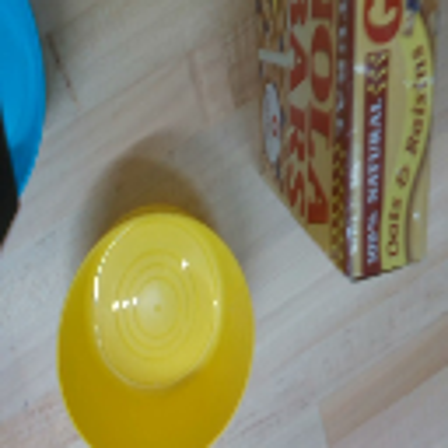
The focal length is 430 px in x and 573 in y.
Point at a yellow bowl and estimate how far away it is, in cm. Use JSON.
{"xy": [155, 344], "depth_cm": 29.9}
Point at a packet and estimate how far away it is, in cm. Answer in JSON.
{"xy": [348, 85], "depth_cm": 17.0}
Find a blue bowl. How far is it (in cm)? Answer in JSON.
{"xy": [22, 78], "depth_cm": 24.8}
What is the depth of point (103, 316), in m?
0.289
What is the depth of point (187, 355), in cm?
30.4
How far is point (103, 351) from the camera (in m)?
0.292
